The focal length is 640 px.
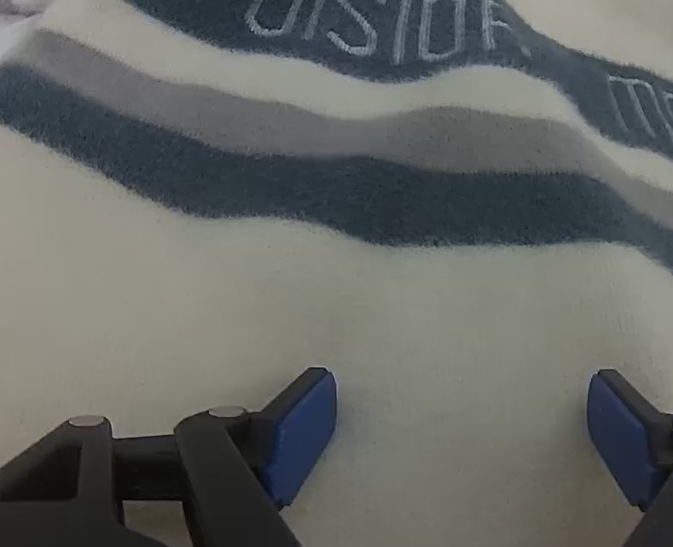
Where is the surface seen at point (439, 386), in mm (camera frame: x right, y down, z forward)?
(25, 28, 158)

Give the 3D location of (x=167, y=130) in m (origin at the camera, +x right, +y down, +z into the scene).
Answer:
(-0.055, -0.044, 0.198)

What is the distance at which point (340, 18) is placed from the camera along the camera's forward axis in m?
0.254

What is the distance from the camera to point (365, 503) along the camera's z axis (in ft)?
0.448

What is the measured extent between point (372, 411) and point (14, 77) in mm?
162

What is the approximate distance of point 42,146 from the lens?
18.3cm

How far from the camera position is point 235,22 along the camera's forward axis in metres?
0.238

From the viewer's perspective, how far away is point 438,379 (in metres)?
0.159

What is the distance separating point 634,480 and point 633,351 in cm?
7.2

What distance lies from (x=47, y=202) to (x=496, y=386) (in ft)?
0.440

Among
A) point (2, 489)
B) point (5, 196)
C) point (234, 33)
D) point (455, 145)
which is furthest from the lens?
point (234, 33)

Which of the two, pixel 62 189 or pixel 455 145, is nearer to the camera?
pixel 62 189

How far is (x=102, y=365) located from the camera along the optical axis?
0.148m

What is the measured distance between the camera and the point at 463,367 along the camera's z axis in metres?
0.162

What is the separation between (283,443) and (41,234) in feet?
0.329

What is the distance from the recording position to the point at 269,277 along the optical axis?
172 millimetres

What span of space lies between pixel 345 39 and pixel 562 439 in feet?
0.575

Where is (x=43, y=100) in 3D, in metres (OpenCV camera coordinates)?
(-0.100, -0.054, 0.193)

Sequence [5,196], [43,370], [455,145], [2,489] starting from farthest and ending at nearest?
1. [455,145]
2. [5,196]
3. [43,370]
4. [2,489]

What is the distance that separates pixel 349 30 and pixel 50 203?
142 mm

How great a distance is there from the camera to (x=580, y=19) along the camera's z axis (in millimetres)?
323

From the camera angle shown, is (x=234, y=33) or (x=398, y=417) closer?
(x=398, y=417)

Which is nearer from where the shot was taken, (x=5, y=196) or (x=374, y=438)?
(x=374, y=438)
